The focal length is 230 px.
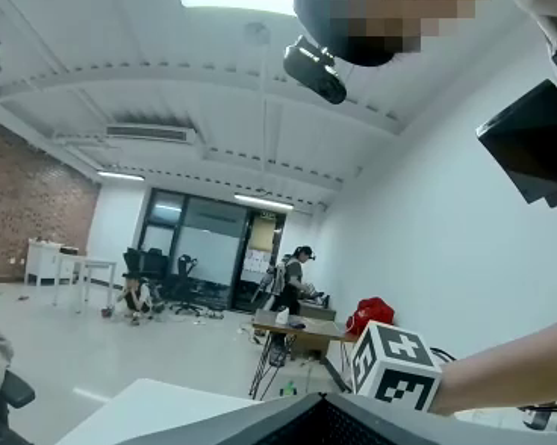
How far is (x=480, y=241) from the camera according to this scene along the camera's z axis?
3.013 ft

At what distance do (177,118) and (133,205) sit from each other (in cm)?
231.1

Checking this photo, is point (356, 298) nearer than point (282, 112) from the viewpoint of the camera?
Yes

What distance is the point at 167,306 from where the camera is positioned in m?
4.130

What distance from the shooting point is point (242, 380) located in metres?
1.865

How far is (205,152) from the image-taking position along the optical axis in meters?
3.955

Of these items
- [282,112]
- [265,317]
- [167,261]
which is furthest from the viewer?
[167,261]

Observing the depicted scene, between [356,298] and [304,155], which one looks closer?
[356,298]

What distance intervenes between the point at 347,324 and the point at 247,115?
2.732 metres

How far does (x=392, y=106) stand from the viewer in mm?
2212

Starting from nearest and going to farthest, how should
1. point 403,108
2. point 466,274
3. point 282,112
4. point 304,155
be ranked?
point 466,274 → point 403,108 → point 282,112 → point 304,155

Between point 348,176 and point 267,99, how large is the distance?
6.330 feet

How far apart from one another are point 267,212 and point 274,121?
201.2cm

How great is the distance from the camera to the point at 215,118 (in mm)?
3170

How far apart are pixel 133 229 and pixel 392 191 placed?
15.439 feet

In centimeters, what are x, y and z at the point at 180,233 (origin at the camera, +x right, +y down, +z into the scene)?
(-195.0, 16.9, 459.3)

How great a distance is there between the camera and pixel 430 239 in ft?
4.409

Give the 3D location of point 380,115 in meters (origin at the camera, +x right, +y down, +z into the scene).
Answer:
(1.058, -1.223, 2.375)

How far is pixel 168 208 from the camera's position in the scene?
469.9 cm

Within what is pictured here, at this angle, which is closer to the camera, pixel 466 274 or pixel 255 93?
pixel 466 274

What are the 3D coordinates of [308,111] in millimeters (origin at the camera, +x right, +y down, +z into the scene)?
(304, -1296, 2654)

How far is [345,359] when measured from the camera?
6.714 feet

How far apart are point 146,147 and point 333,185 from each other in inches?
125.36
